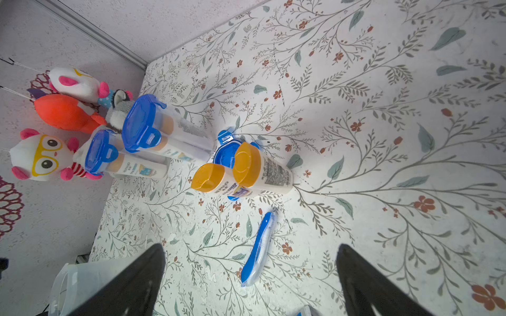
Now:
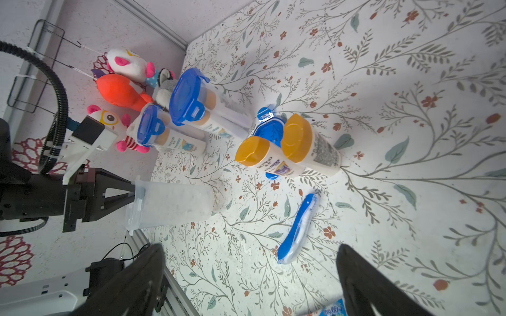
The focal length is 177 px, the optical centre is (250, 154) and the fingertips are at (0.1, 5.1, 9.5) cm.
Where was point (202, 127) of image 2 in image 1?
[159, 153]
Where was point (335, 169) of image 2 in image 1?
[288, 187]
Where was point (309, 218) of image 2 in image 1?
[268, 236]
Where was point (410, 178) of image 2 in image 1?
[347, 192]
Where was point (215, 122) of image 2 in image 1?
[173, 146]
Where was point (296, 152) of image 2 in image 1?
[246, 178]
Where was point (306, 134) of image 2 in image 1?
[255, 160]
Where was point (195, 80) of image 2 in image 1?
[150, 107]
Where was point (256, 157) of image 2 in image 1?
[211, 183]
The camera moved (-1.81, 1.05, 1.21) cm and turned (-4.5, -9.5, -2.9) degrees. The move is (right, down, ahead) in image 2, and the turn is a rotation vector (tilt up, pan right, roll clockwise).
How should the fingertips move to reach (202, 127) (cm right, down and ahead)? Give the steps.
In image 1: (159, 153)
Lens distortion: small
Without the rotation = (159, 153) rotated by (4.5, 9.5, 2.9) degrees = (194, 136)
Parallax in y = 136 - 127 = 9 px, too small to triangulate
Estimated depth ≈ 31.5 cm
Right of the camera ≈ -8.7 cm
Down from the camera ≈ -4.5 cm
Offset = (right, down, depth) - fingertips = (-8.7, -4.5, 31.5) - (0.1, 5.1, 9.5) = (-8.8, -9.6, 22.0) cm
Would the fingertips close on that exact spot? no
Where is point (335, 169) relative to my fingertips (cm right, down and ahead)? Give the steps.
In image 1: (288, 187)
Lens distortion: small
Without the rotation = (288, 187) rotated by (4.5, 9.5, 2.9) degrees = (318, 177)
Parallax in x = 318 - 335 = -17 px
Pixels from centre = 318 - 250 = 68 px
Depth = (focal length × move right - pixels from centre × move ahead) / parallax = (177 × (-1.81) - 68 × 1.21) / (-17) = (-320.37 - 82.28) / (-17) = -402.65 / (-17) = 23.7 cm
Right of the camera ≈ 11.2 cm
Down from the camera ≈ 1.8 cm
Offset = (right, down, depth) - fingertips = (11.2, 1.8, 23.7) - (0.1, 5.1, 9.5) = (11.1, -3.3, 14.2) cm
Would the fingertips close on that exact spot? no
